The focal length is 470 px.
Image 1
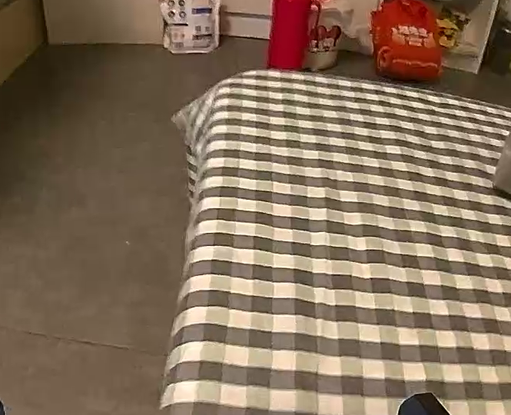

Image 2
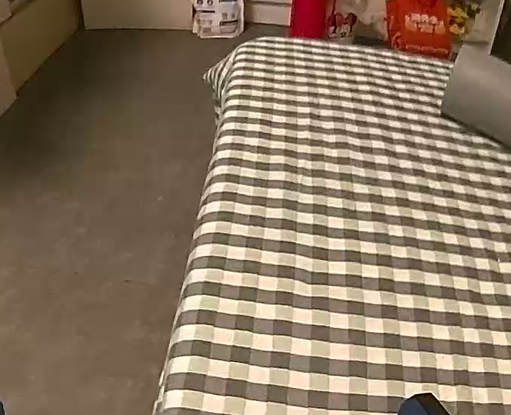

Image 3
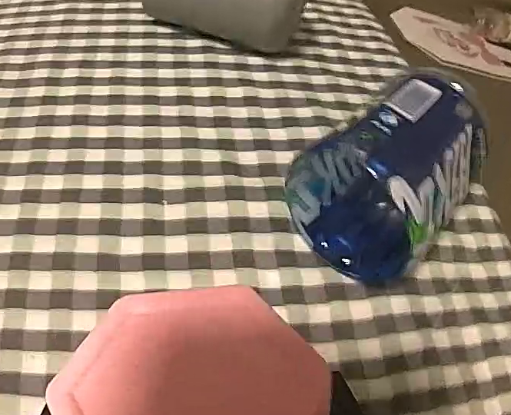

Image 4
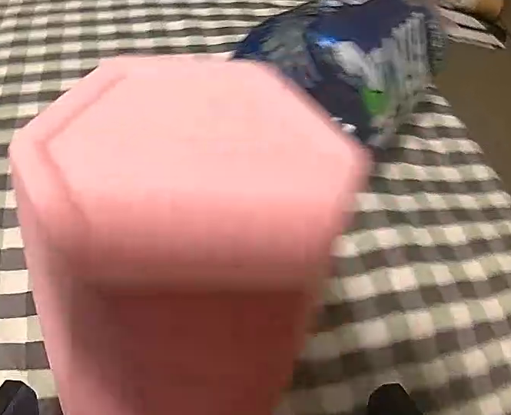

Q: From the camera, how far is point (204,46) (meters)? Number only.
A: 0.261
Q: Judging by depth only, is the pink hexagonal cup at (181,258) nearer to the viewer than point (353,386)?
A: yes
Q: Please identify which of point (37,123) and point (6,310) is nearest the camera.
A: point (37,123)
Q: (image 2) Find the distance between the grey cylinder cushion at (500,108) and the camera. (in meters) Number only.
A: 0.370
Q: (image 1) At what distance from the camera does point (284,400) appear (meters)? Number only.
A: 0.181
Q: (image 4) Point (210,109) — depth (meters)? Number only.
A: 0.071
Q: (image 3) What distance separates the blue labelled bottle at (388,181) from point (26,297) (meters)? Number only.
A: 0.155
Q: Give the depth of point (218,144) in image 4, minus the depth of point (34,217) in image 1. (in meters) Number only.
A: -0.889
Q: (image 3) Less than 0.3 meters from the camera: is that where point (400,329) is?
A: yes
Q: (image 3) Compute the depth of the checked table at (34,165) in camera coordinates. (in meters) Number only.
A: 0.228
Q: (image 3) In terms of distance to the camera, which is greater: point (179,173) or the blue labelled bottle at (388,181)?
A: point (179,173)
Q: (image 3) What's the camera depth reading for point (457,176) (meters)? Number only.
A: 0.205
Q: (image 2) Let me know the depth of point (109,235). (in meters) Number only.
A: 0.972
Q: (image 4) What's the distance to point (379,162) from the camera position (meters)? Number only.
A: 0.219
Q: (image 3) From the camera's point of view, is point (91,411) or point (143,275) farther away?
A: point (143,275)
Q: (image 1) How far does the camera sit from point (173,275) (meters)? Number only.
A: 0.879
